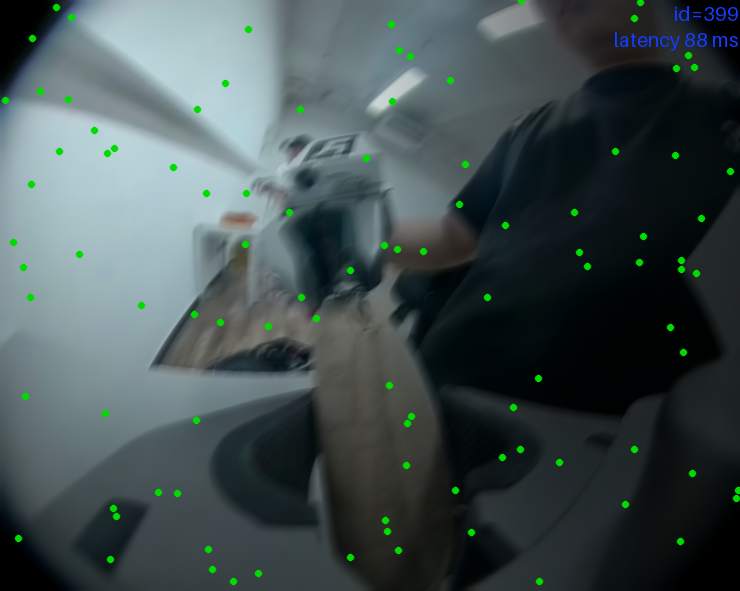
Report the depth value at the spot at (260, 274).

2.51 m

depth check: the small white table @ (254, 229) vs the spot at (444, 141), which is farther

The spot at (444, 141)

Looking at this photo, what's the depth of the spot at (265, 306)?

1.89 m

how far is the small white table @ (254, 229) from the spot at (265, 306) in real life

0.82 m

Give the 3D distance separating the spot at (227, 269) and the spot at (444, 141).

4.52 m

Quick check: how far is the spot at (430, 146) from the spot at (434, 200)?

1.19 m

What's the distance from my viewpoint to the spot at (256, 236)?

1.55 m

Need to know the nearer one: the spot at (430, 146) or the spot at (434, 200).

The spot at (430, 146)

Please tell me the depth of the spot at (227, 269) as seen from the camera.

2.23 m

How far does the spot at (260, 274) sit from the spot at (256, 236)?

1.14 m

